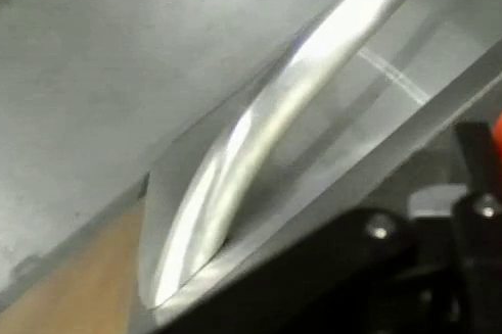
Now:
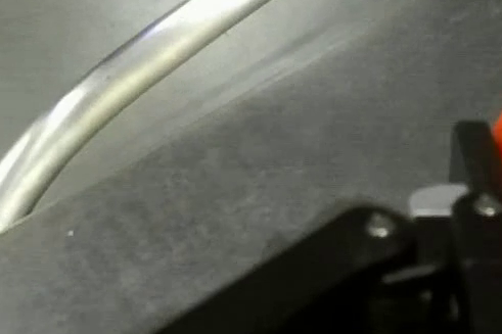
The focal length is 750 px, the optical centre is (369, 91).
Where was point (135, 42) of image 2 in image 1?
[302, 47]
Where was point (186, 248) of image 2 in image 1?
hidden
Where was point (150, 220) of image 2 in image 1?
hidden
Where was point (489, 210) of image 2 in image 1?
on the gripper
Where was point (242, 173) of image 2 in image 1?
hidden
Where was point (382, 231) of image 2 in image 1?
on the gripper
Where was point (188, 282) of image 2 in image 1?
hidden
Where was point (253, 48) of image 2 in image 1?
out of view
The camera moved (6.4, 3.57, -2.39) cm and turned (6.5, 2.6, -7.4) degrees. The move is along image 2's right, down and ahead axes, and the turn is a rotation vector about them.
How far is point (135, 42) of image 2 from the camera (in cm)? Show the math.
In image 1: (302, 47)
Lens distortion: small
With the camera's turn undone = (302, 47) rotated by (-6.5, -2.6, 7.4) degrees = (268, 121)
Shift in x = 268 - 135 = 133 px
Pixels from centre = 268 - 369 = -101 px
Depth = (focal length * move right - pixels from centre * move ahead) / shift = (750 * 6.4 - (-101) * (-2.39)) / 133 = (4800 - 241.39) / 133 = 4558.61 / 133 = 34.3 cm
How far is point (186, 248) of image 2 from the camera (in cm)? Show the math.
In image 1: hidden, so can't triangulate
Depth by eye ~ 26.2 cm
